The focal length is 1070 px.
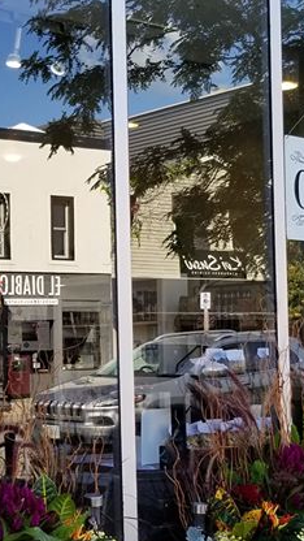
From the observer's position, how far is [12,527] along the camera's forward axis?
10.2 ft

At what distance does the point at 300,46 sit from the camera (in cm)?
487

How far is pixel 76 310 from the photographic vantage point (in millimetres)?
4221

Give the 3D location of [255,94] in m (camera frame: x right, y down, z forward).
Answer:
(0.46, -0.79, 4.83)

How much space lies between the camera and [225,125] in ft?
17.2

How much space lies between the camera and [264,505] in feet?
12.6

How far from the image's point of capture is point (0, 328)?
4.14 meters

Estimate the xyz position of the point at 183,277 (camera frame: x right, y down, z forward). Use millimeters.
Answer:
(140, 30, 4780)

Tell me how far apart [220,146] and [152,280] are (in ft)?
3.99

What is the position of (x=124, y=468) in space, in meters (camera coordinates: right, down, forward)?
(-0.10, 0.69, 3.83)

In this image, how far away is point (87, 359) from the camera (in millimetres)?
4103

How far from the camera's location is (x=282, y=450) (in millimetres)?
4064

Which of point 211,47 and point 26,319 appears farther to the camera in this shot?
point 211,47

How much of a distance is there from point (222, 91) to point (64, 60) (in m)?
0.84

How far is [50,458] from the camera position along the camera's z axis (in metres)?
3.41

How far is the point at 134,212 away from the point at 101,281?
30 centimetres

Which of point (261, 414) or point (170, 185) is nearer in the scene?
point (261, 414)

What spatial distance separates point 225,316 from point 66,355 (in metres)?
0.94

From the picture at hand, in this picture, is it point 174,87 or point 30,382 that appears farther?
point 174,87

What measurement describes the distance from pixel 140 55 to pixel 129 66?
38cm

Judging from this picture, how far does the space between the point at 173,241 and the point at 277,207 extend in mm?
590
